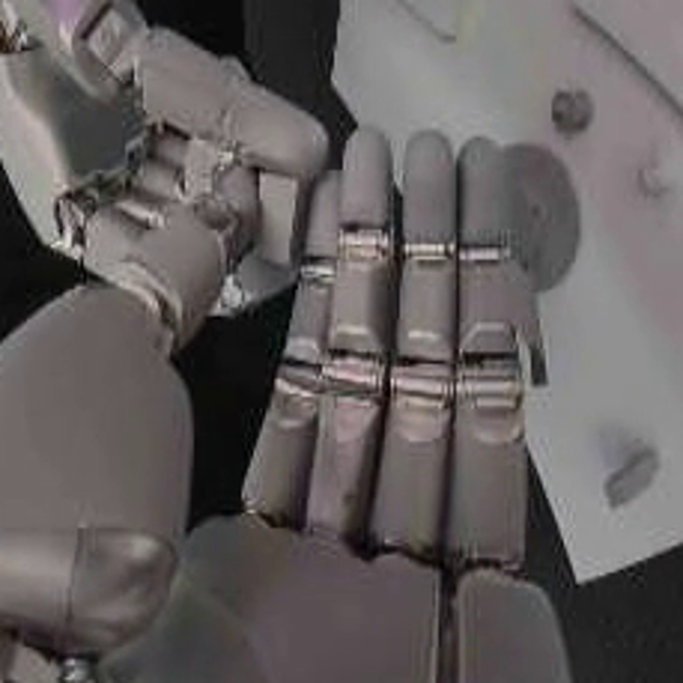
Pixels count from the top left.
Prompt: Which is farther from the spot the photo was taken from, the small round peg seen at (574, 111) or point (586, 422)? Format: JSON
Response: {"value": "point (586, 422)"}

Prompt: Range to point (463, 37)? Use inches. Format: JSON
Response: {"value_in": 8.2}

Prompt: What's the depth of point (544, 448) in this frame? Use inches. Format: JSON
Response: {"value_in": 9.1}

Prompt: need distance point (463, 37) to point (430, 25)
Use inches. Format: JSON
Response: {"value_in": 1.2}

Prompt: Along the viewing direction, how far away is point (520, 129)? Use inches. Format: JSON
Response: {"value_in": 7.7}

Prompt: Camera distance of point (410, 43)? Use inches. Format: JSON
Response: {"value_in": 10.1}

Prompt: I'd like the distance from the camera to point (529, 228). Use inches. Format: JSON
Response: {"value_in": 7.4}

